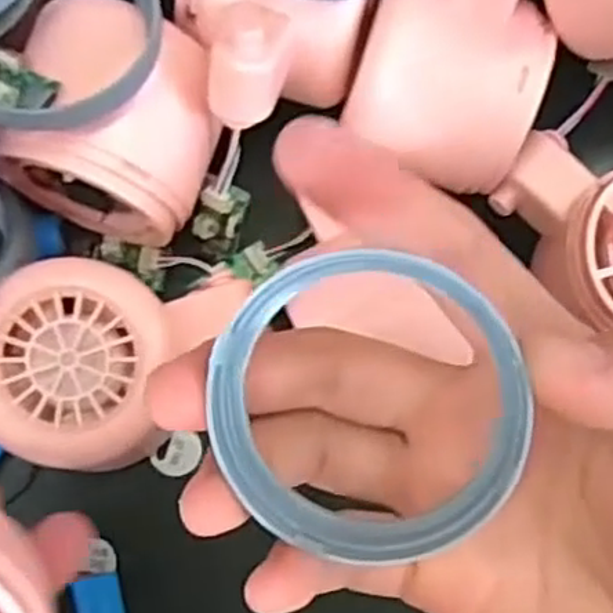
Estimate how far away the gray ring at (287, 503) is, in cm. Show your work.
Edges: (205, 407), (533, 407)
Real size ≈ 6.0 cm
Size in pixels = 533 - 205 = 328 px
Focal length ≈ 870 px
Distance = focal length * real size / size in pixels = 870 * 6.0 / 328 = 15.9 cm
